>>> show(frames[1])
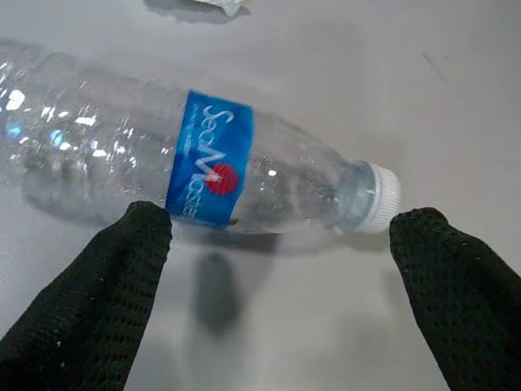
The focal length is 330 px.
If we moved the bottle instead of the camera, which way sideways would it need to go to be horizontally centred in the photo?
Right
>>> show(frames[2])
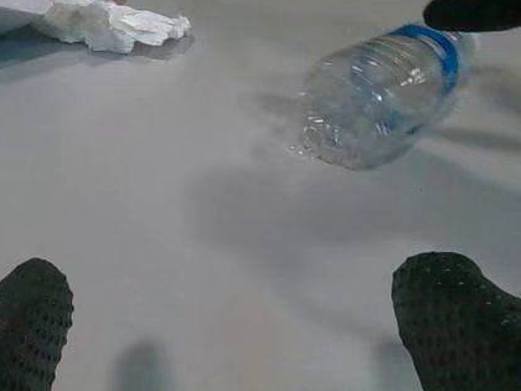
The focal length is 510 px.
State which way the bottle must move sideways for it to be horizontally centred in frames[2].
Left
